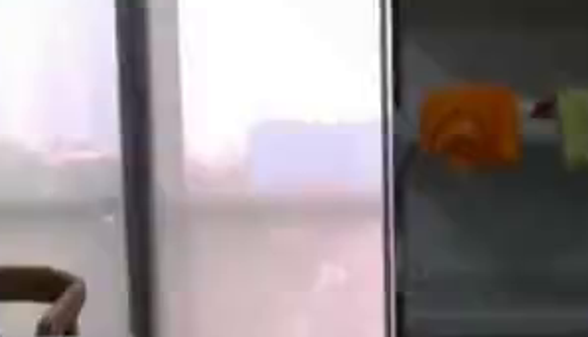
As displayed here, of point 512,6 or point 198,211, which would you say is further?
point 198,211

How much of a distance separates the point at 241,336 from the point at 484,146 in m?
0.989

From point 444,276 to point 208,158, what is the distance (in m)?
0.749

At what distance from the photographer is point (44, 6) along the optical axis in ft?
6.395

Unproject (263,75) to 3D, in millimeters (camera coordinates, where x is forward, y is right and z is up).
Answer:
(1838, -74, 249)

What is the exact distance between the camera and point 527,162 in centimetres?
150.9

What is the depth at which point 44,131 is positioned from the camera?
1.946m

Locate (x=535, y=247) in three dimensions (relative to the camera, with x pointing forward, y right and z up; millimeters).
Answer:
(1507, 588, -190)

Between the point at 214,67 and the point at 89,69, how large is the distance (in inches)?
13.63

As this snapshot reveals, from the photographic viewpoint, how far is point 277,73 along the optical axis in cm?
182.9

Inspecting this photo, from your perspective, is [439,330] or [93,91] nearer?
[439,330]

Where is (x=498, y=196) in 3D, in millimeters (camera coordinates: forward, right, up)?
(1517, 494, -65)

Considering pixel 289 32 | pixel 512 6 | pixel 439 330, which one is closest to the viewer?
pixel 439 330

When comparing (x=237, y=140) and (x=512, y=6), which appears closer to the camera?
(x=512, y=6)

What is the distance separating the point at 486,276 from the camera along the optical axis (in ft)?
4.825

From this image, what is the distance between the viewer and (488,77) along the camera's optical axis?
156.5 cm

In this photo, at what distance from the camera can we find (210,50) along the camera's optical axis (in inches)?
73.79

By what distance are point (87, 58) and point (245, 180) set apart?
55.0 cm

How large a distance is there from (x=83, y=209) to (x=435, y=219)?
998 mm

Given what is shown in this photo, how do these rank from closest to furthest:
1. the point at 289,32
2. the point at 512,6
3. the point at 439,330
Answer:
the point at 439,330
the point at 512,6
the point at 289,32

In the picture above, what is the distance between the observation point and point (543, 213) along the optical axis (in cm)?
150.5

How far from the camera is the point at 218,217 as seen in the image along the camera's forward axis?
1860mm

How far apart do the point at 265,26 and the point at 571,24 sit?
31.70 inches
